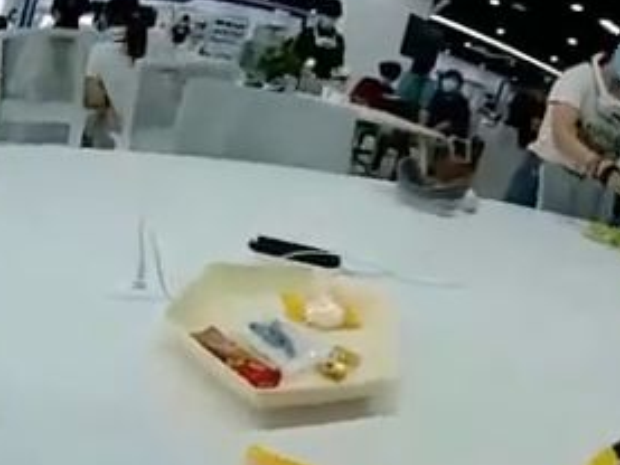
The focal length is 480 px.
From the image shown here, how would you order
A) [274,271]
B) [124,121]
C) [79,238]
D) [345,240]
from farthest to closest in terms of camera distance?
[124,121], [345,240], [79,238], [274,271]

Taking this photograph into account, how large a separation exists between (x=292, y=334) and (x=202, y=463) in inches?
6.21

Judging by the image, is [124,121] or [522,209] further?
[124,121]

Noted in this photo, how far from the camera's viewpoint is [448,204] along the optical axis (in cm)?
100.7

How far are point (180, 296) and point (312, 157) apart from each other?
2.834 ft

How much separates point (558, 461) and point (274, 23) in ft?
19.37

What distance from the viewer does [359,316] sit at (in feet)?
1.55

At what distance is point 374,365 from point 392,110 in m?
3.83

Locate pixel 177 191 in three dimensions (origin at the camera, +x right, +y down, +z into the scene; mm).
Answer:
(-228, -73, 787)

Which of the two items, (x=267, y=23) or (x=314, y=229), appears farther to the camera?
(x=267, y=23)

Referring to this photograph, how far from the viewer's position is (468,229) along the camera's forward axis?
0.95m

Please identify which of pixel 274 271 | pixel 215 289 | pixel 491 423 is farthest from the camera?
pixel 274 271

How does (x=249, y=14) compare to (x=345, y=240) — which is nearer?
(x=345, y=240)

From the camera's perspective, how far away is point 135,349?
1.230ft

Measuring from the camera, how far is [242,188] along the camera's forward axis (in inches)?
34.31

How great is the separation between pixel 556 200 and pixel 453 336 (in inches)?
47.09

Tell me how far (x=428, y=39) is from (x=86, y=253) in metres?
3.96

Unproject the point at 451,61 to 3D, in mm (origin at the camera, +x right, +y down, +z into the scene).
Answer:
(1496, -2006, 5042)

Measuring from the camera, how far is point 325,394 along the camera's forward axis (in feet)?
1.11

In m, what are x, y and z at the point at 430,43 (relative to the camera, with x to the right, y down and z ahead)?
(0.965, -1.699, 3.882)

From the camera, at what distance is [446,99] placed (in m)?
4.32

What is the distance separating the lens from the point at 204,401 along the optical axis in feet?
1.10

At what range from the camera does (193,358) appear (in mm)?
380
